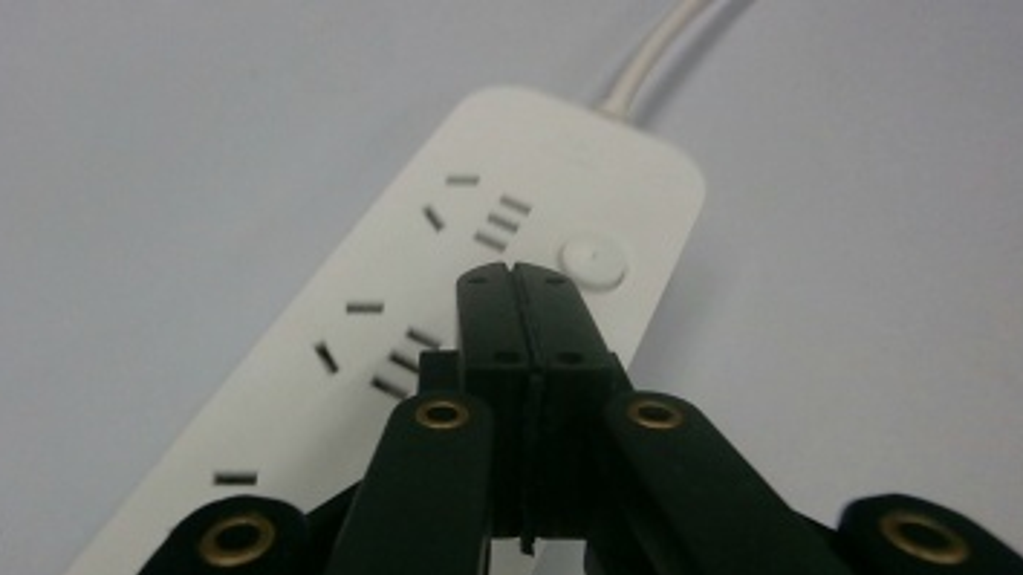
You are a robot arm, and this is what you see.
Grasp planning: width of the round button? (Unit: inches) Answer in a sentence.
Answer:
The breadth of the round button is about 0.6 inches.
